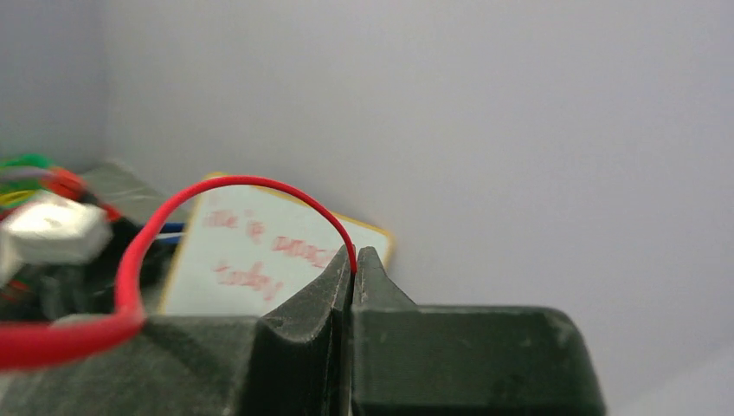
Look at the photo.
additional distance the spot at pixel (181, 104) beyond the spot at pixel (659, 374): 0.188 meters
additional distance the spot at pixel (90, 172) beyond the spot at pixel (25, 269): 0.589 meters
additional distance the spot at pixel (124, 107) beyond the spot at pixel (614, 29): 0.413 meters
viewer distance to the spot at pixel (409, 176): 0.618 meters
the spot at pixel (90, 172) / the spot at pixel (409, 176) distance: 0.764 meters
